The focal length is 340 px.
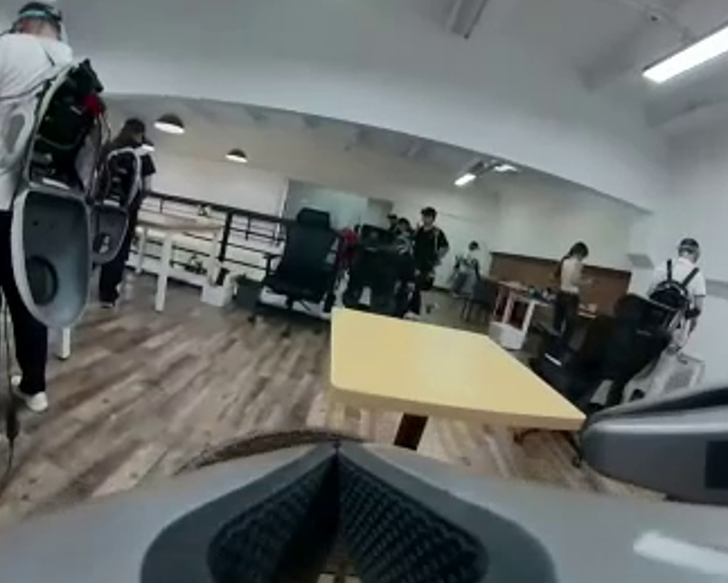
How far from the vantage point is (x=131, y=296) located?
8.780 ft

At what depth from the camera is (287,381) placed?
206.2cm

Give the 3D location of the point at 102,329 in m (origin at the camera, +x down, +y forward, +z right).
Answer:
(0.273, 1.914, -1.750)

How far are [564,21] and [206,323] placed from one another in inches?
169.93

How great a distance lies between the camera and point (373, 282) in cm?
284.4

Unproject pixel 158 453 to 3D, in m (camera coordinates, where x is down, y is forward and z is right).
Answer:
(0.646, 1.127, -0.791)

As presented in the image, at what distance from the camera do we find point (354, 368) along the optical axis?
72.5cm

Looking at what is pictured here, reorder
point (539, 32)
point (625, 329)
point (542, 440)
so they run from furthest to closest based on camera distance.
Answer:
point (539, 32) > point (542, 440) > point (625, 329)

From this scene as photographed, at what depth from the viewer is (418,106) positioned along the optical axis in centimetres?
313.5

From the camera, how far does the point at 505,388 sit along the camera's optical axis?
80.4 centimetres

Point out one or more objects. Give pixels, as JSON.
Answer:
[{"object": "standing person", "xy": [5, 230]}]

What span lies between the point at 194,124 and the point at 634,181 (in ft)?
20.289

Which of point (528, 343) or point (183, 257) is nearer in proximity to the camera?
point (183, 257)

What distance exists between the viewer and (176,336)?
87.17 inches

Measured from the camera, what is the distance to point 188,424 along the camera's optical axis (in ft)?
4.492

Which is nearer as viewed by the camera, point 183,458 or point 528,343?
point 183,458

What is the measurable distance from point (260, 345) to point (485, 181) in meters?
4.146

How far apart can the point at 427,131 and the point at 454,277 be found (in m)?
2.603
